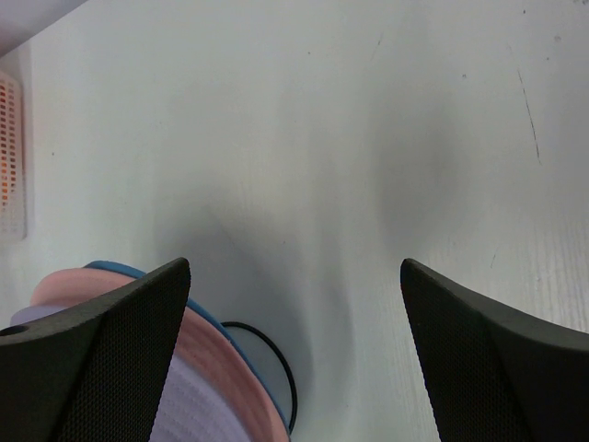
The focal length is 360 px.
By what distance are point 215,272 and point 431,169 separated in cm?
24.7

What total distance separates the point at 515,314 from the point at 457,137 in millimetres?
230

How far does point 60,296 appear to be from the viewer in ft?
0.729

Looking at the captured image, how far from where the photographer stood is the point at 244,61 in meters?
0.389

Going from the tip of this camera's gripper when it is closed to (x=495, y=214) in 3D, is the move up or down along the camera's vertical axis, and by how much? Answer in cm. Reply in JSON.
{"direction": "up", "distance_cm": 2.4}

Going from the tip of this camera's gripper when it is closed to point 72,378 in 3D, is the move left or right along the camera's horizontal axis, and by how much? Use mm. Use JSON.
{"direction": "left", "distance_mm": 45}

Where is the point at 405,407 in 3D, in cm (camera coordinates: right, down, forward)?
(9.0, 15.6, 30.2)

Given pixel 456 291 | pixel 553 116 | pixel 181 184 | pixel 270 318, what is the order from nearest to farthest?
pixel 456 291 → pixel 553 116 → pixel 270 318 → pixel 181 184

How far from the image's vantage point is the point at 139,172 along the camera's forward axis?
0.466 metres

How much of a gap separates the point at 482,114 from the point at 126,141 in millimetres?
425

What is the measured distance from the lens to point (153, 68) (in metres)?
0.458

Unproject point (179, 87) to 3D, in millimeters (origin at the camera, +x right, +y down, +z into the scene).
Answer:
(-145, -164, 435)

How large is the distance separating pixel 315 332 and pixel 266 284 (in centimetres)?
7.0

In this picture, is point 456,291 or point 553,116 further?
point 553,116

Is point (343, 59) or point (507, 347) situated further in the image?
point (343, 59)

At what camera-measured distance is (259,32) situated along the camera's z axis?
1.250 feet

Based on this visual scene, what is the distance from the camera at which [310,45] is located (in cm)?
35.1

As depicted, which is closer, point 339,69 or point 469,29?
point 469,29

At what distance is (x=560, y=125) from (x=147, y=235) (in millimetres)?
438

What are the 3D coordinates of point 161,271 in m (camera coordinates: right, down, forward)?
(-0.048, 0.017, 0.126)

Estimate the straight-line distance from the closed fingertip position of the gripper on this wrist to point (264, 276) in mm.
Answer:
226

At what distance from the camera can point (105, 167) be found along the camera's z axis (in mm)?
500

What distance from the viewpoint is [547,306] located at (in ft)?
0.843

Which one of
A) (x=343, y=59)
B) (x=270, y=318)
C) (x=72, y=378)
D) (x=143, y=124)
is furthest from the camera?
(x=143, y=124)

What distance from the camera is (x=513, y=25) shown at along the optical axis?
0.890 ft

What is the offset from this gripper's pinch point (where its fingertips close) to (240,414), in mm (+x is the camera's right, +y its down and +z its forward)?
(-33, 95, 59)

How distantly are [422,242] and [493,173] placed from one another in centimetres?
7.5
